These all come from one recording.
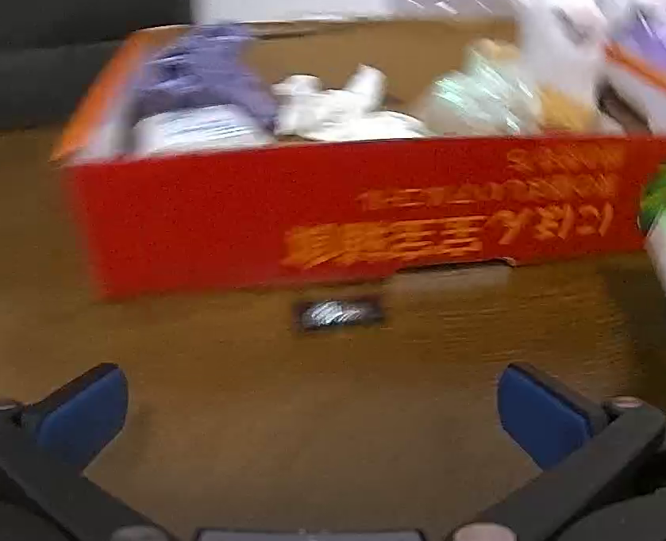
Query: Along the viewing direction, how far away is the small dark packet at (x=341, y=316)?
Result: 23.9 cm
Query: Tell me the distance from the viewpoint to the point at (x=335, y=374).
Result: 21.7 cm
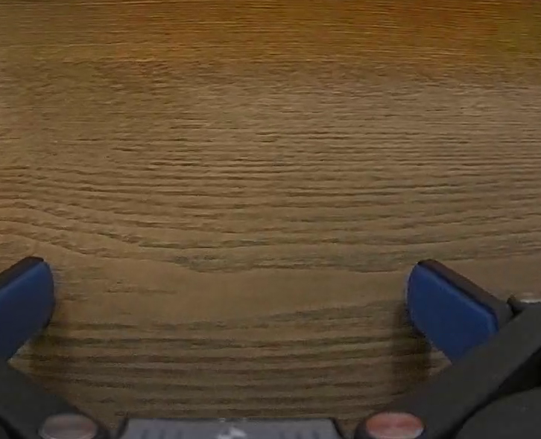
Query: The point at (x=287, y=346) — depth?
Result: 14.8 cm
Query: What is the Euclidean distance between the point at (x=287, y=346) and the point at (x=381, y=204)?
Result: 6.4 cm
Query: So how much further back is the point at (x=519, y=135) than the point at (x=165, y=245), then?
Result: 4.6 cm
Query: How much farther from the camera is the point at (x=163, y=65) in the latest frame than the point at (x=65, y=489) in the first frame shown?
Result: 16.7 cm
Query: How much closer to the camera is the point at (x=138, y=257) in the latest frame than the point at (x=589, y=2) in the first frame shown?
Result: 13.2 cm
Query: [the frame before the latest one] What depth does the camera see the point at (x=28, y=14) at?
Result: 37.2 cm
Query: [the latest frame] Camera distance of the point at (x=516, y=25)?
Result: 28.7 cm
